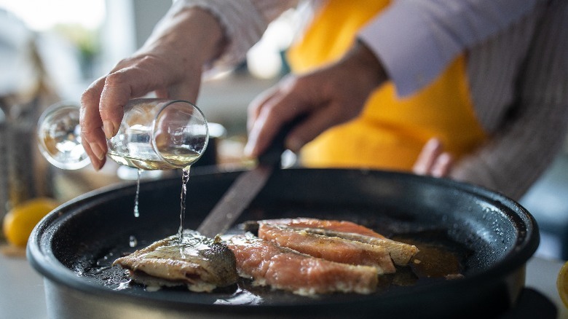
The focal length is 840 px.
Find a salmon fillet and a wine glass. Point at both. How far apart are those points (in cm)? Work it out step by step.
Salmon fillet: at (350, 234), depth ≈ 59.6 cm
Wine glass: at (133, 136), depth ≈ 54.3 cm
Gap in the image plane ≈ 15.9 cm
Depth gap = 59.6 − 54.3 = 5.3 cm
Distance = √(gap in the image plane² + depth gap²) = √(15.9² + 5.3²) = 16.8 cm
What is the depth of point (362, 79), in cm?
75.3
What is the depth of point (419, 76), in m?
0.763
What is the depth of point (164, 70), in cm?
61.9
